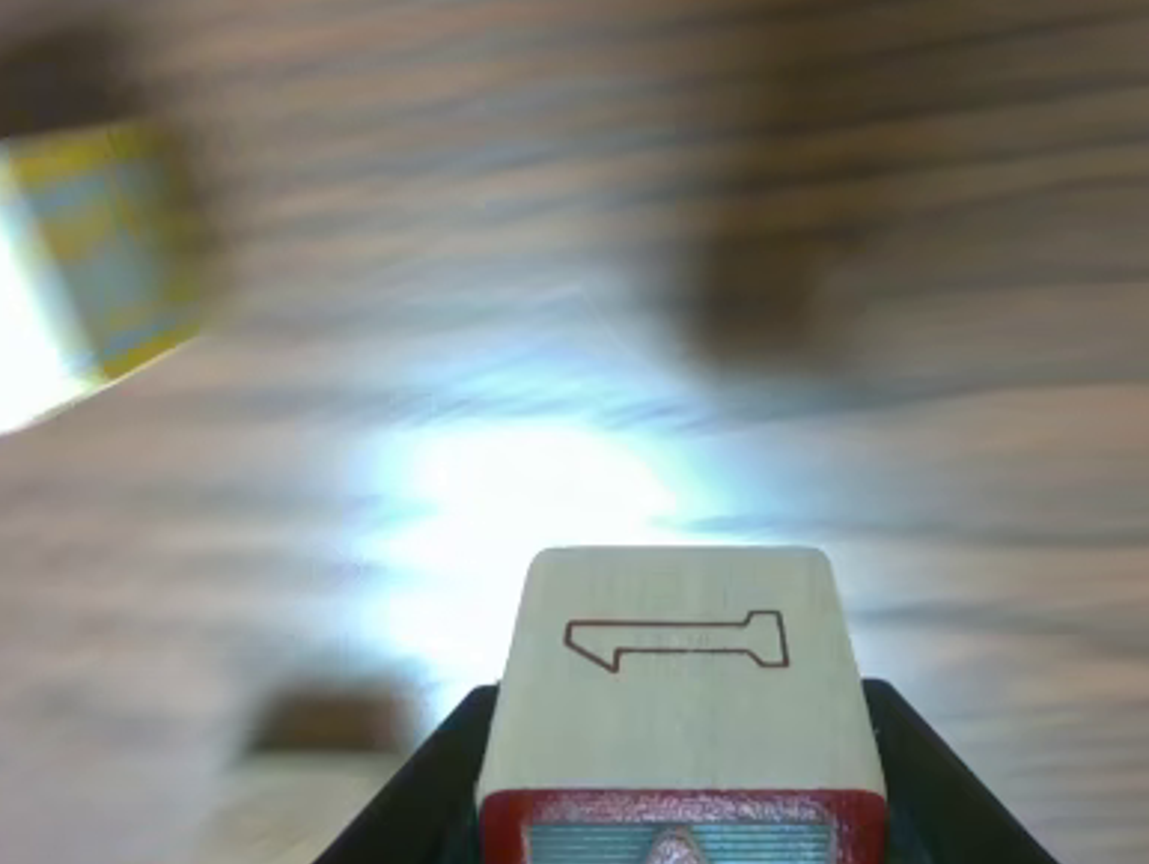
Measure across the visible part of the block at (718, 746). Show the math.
Real size ≈ 2.8 cm
Opposite edges: (489, 746), (873, 746)
Size in pixels = 873 - 489 = 384 px
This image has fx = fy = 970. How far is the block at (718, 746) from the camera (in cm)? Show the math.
Distance from the camera = focal length · real size / size in pixels = 970 · 2.8 / 384 = 7.1 cm
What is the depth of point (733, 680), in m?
0.08
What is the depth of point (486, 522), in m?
0.15
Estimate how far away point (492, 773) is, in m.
0.07
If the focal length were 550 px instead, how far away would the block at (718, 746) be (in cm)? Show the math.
Distance from the camera = focal length · real size / size in pixels = 550 · 2.8 / 384 = 4.0 cm
